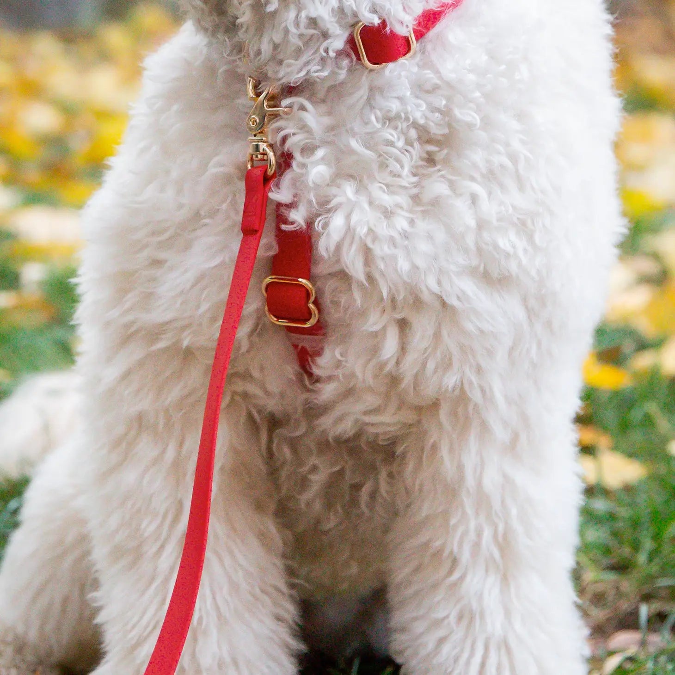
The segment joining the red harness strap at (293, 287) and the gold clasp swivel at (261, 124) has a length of 10 centimeters.
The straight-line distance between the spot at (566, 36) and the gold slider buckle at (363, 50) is 13 centimeters.
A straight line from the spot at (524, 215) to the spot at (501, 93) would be 7 centimeters long.
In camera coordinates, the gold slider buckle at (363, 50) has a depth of 85 centimeters.
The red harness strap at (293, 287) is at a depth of 85 centimeters.
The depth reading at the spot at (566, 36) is 88 centimeters.
